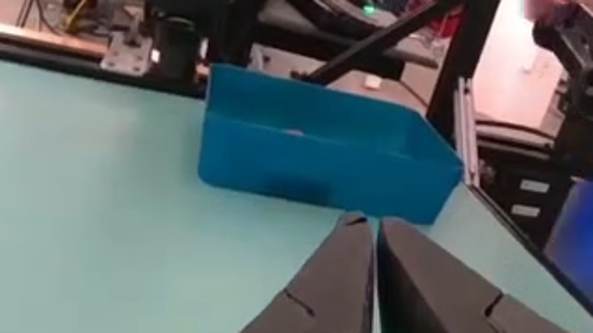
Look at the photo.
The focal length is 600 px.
How far from the camera would you say the point at (528, 283) is? No need to be exact.
Answer:
The camera is 21 inches from the point at (528, 283).
Estimate the camera's range to the point at (12, 244). No need to be exact.
Answer:
Maybe 16 inches.
Which is farther out, the point at (145, 244) or the point at (530, 328)?
Answer:
I'd go with the point at (145, 244).
